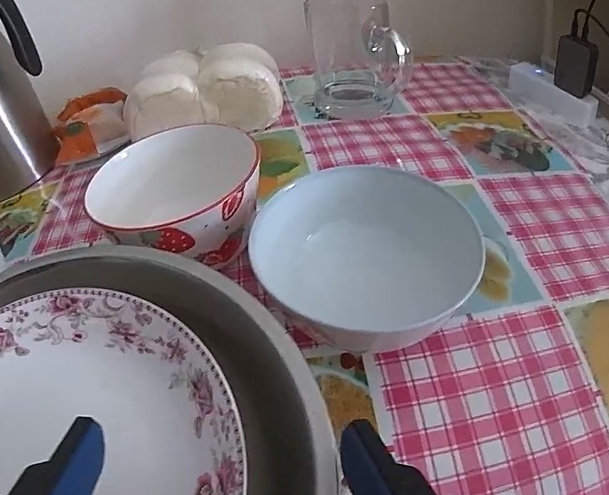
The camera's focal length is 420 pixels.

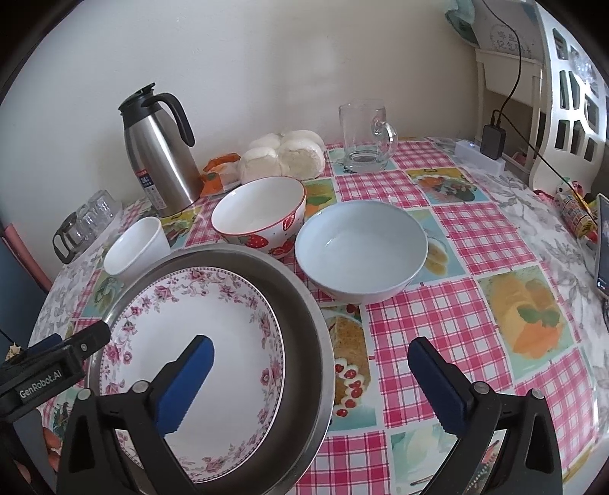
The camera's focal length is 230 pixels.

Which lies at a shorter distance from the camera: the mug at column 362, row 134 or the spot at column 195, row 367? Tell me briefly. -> I'd say the spot at column 195, row 367.
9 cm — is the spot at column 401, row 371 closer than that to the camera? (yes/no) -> No
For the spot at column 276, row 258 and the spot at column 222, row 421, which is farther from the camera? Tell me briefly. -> The spot at column 276, row 258 is deeper.
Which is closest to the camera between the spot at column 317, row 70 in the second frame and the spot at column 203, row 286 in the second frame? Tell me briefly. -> I'd say the spot at column 203, row 286 in the second frame.
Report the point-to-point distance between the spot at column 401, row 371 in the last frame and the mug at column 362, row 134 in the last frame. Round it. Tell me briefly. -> It comes to 35 cm.
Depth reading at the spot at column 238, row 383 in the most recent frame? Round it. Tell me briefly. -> About 15 cm.
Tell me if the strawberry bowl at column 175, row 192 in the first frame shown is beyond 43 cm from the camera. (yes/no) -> No
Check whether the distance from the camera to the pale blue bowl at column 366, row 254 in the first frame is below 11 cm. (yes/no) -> No
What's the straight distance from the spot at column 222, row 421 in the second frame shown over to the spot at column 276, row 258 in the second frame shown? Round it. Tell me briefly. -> Around 18 cm.
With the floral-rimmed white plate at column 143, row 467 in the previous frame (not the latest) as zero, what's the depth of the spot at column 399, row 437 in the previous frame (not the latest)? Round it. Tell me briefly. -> It's 4 cm deeper.
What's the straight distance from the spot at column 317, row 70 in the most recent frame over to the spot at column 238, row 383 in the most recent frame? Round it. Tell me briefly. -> I get 60 cm.
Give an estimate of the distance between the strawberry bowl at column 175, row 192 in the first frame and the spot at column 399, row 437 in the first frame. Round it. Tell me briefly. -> Approximately 22 cm.
